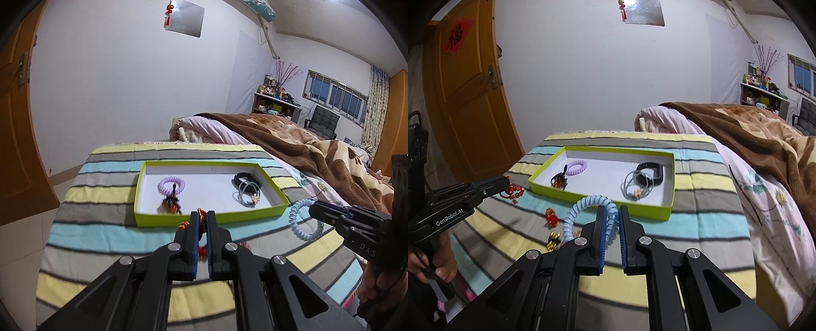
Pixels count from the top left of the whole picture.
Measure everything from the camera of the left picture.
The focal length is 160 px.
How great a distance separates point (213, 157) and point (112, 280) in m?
0.412

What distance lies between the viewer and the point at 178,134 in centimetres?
79.5

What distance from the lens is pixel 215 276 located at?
0.063m

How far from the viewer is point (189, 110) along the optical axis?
1.555m

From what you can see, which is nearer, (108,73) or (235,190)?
(235,190)

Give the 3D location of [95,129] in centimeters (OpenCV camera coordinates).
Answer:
(-83.7, -36.3, 100.2)

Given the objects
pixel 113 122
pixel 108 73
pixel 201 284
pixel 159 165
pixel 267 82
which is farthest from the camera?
pixel 267 82

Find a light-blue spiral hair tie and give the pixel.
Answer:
(302,221)

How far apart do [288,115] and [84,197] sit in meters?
2.609

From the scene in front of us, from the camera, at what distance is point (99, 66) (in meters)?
0.748

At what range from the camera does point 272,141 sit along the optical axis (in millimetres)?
726

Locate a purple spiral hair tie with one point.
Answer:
[171,185]

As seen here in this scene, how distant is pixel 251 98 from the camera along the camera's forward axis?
2175 millimetres

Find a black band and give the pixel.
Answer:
(246,180)

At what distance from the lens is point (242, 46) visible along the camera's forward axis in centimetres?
147.4

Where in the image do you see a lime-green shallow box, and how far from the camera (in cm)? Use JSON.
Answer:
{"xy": [229, 218], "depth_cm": 24.6}

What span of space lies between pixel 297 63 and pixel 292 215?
114.23 inches

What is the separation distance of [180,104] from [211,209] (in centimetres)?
140.8

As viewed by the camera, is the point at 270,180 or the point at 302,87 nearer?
the point at 270,180

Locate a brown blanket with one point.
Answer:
[293, 137]

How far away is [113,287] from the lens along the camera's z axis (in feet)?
0.150

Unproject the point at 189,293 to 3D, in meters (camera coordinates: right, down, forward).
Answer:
(-0.015, 0.147, 0.153)
